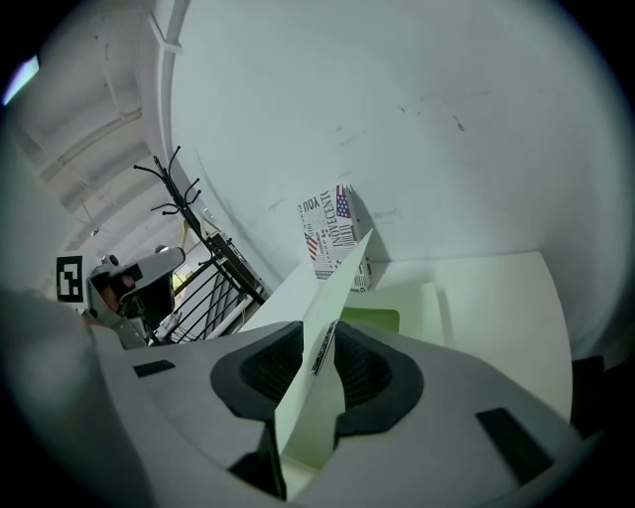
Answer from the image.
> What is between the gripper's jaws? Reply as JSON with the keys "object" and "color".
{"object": "thin upright panel or cover", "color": "pale green-white"}
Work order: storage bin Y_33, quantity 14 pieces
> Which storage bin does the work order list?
The work order lists storage bin Y_33.
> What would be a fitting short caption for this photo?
Robot gripper at a white table
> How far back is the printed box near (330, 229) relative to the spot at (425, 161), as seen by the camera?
Just about 156 mm.
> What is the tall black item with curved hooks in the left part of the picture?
It is a black coat rack.
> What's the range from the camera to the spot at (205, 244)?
Depth: 733 mm.
